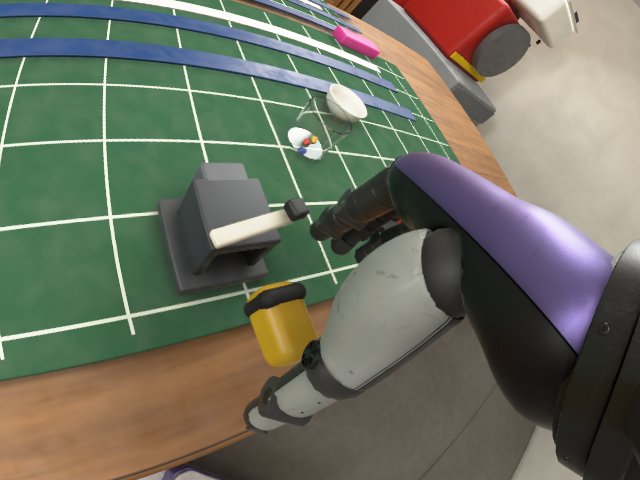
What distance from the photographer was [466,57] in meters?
2.04

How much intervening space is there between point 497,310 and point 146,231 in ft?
1.22

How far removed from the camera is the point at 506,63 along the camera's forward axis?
2.08m

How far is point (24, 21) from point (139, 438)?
69.9 cm

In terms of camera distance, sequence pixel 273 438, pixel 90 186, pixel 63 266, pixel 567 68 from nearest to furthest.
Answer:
pixel 63 266
pixel 90 186
pixel 273 438
pixel 567 68

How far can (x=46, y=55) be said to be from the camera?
0.33 m

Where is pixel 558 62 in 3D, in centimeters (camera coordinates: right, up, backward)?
(235.1, 174.9, -228.5)

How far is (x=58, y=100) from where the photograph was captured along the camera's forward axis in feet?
1.09

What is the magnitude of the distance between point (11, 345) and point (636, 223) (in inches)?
143.27

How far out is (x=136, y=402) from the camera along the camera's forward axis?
0.889ft

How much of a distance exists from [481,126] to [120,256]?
3572 millimetres

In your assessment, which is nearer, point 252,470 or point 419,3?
point 252,470

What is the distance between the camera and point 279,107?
2.025 ft

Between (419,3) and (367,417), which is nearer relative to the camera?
(367,417)

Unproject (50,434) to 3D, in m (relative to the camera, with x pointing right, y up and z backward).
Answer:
(-0.260, -0.188, -0.199)

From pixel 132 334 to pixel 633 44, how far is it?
3916 mm

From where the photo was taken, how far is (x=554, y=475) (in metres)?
1.41

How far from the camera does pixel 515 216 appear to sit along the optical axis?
102 mm

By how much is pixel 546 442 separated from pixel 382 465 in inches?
70.90

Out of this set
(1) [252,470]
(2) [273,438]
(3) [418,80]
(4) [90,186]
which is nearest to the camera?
(4) [90,186]

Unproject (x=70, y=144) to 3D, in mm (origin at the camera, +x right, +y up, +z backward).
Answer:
(-324, 124, -326)

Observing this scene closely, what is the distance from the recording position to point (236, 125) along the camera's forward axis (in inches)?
20.55

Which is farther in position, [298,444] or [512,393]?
[298,444]
